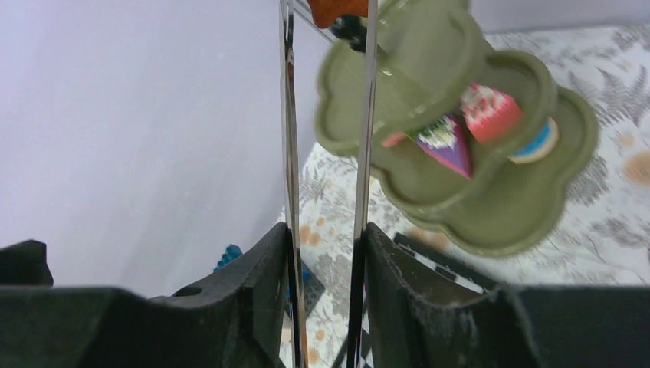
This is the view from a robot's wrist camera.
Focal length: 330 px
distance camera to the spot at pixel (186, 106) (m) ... 0.67
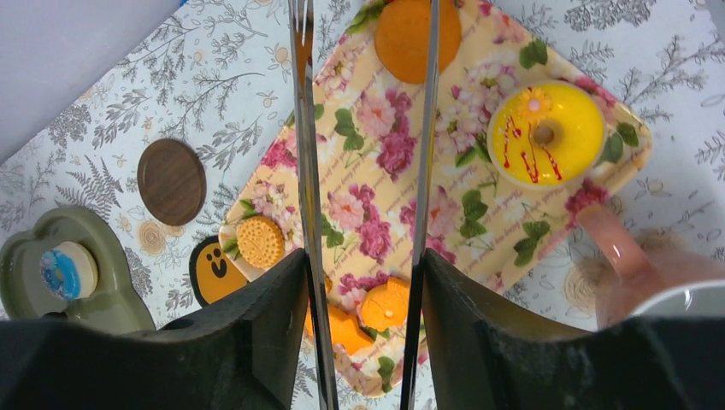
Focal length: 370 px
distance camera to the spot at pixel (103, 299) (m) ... 0.44
